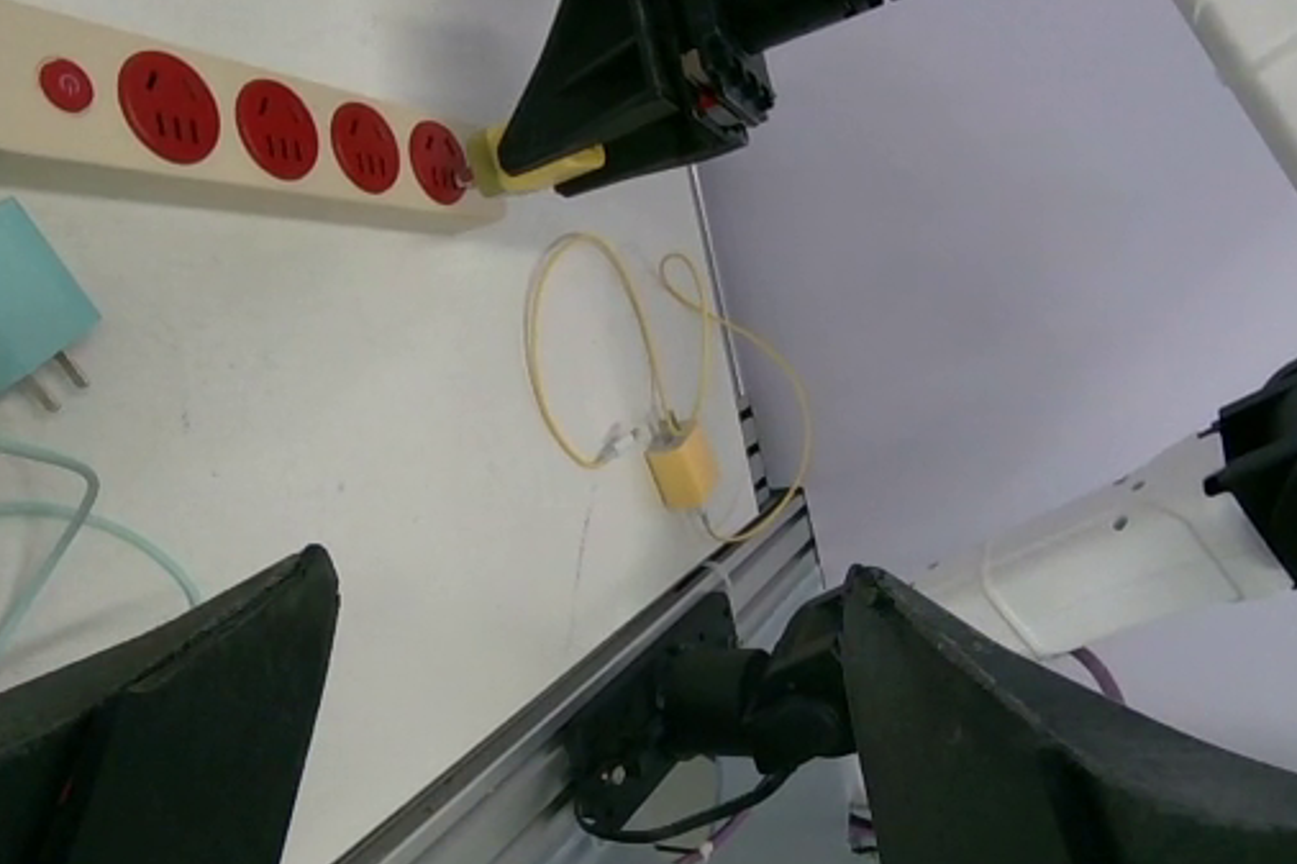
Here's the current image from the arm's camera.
1. Compared with the power strip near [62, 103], which side is the yellow plug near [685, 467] on in the image, left or right?
Right
2. Which way, closer to the camera or farther from it, must the yellow plug be carried to arrive at the power strip?
Closer
3. To be placed on the yellow plug, does the power strip have to go down or up in the frame?
Down
4. In terms of width, is the yellow plug smaller than 80 millimetres? Return a boolean.
True
